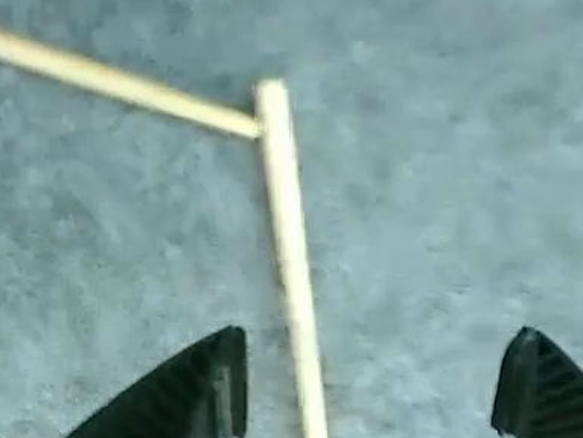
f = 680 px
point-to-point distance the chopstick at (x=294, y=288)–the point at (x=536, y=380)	6.7 cm
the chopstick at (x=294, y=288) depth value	16.2 cm
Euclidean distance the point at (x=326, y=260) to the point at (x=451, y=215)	3.1 cm
